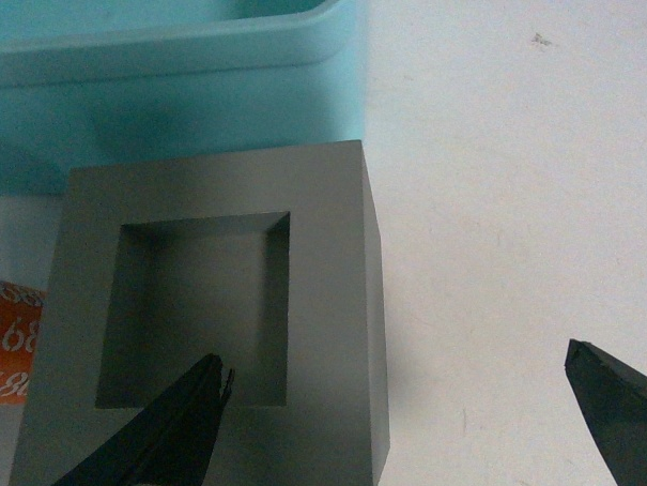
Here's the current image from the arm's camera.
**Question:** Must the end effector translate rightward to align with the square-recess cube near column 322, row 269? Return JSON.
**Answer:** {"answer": false}

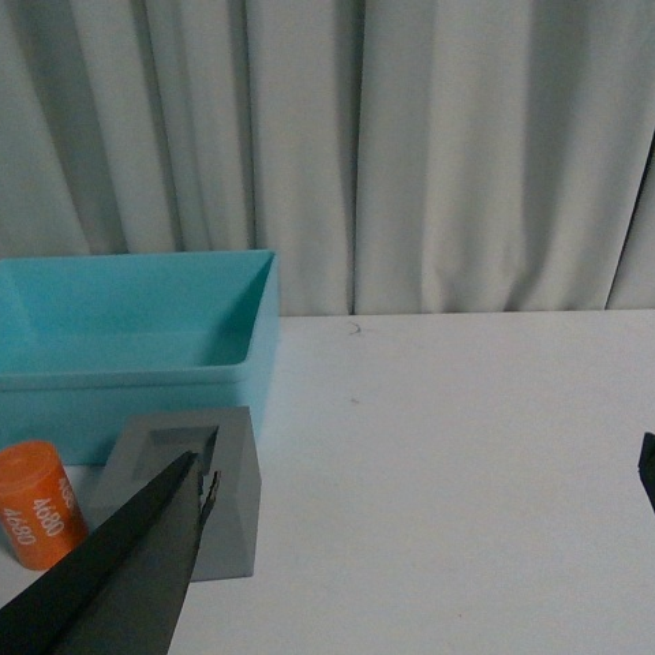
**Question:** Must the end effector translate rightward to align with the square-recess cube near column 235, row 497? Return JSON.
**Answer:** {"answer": false}

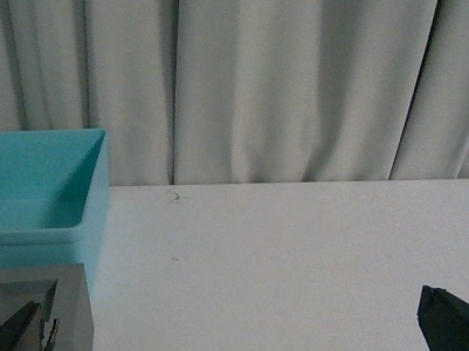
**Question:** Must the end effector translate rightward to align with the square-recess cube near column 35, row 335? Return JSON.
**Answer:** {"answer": false}

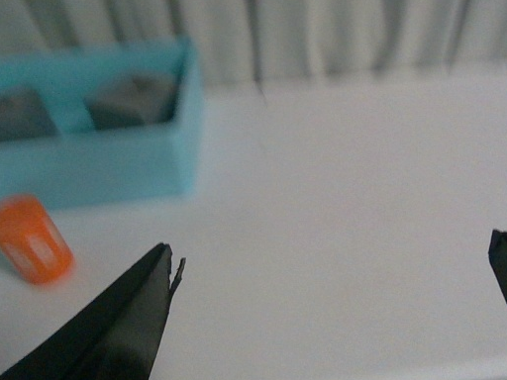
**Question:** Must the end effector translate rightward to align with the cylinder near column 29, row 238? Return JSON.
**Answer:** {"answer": false}

